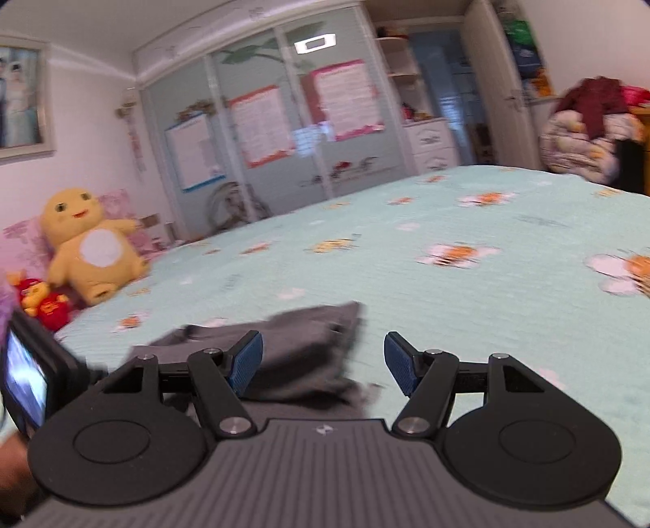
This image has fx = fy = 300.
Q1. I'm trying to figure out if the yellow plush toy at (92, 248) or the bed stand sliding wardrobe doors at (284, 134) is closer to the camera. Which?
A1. The yellow plush toy.

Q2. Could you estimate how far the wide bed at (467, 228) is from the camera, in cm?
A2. 59.5 cm.

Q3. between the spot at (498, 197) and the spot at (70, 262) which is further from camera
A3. The spot at (70, 262).

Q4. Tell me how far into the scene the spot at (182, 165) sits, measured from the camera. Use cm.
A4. 229.6 cm.

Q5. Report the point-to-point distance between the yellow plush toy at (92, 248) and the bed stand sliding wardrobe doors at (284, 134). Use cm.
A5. 166.3 cm.

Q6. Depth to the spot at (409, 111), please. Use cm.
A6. 213.9 cm.

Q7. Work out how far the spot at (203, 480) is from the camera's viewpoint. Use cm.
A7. 4.0 cm.

